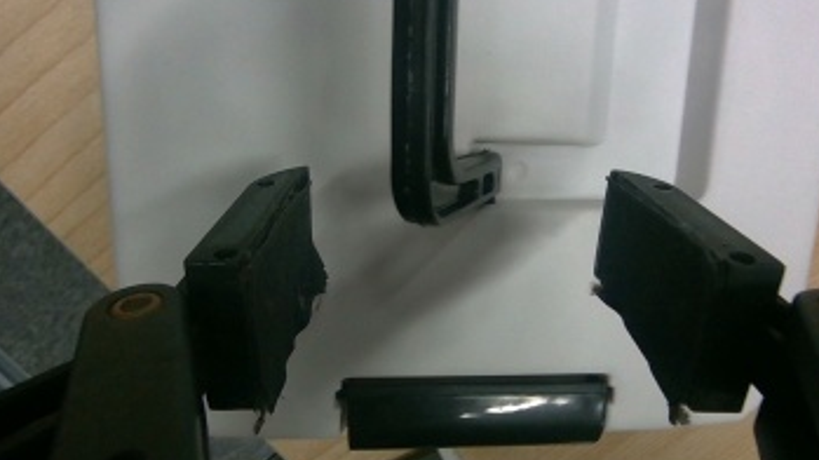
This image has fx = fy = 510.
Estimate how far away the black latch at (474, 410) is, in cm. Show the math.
True size: about 6.8 cm
Endpoints: (348, 414), (609, 407)
Apparent size = sqrt((609 - 348)^2 + (414 - 407)^2) = 261 px
Distance from the camera = focal length * true size / apparent size = 510 * 6.8 / 261 = 13.3 cm
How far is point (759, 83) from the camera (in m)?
0.13
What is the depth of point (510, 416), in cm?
13.2
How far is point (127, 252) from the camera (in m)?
0.12
